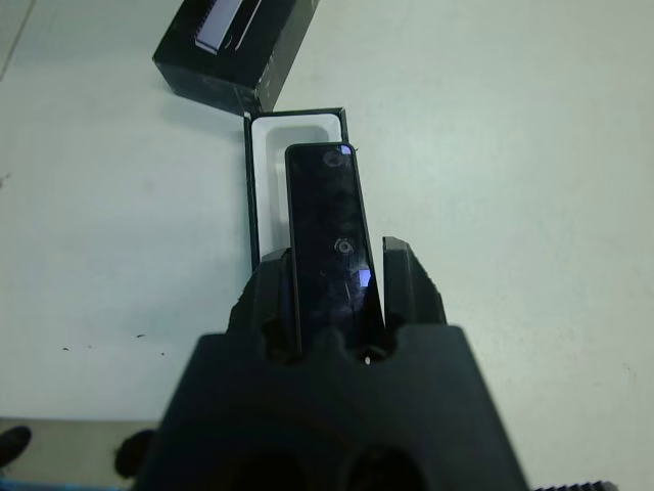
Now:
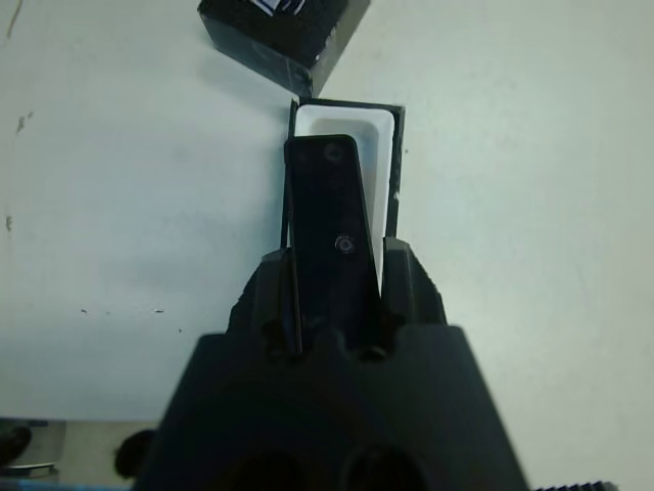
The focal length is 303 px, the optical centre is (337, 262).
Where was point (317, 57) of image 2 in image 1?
[260, 80]
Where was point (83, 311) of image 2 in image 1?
[65, 349]
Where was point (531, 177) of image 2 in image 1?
[472, 155]
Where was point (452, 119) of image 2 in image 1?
[390, 118]
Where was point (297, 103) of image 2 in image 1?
[250, 119]
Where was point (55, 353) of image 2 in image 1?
[40, 398]
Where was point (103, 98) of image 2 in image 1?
[75, 149]
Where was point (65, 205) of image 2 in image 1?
[44, 249]
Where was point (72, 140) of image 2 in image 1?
[47, 189]
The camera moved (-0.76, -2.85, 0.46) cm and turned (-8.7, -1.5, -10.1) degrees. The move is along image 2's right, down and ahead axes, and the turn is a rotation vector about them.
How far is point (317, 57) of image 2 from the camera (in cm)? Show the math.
In image 1: (260, 80)
Lens distortion: small
Corrected for the turn = (260, 80) rotated by (8.7, 1.5, 10.1) degrees = (301, 0)
Disparity in y = 0 - 57 = -57 px
Pixels from centre = 0 - 262 = -262 px
Depth = (focal length * move down - pixels from centre * move ahead) / disparity = (303 * (-2.85) - (-262) * 0.46) / (-57) = (-863.55 - (-120.52)) / (-57) = -743.03 / (-57) = 13.0 cm
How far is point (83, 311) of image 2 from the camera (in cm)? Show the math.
In image 1: (65, 349)
Lens distortion: small
Corrected for the turn = (65, 349) rotated by (8.7, 1.5, 10.1) degrees = (77, 254)
Disparity in y = 254 - 311 = -57 px
Pixels from centre = 254 - 262 = -8 px
Depth = (focal length * move down - pixels from centre * move ahead) / disparity = (303 * (-2.85) - (-8) * 0.46) / (-57) = (-863.55 - (-3.68)) / (-57) = -859.87 / (-57) = 15.1 cm
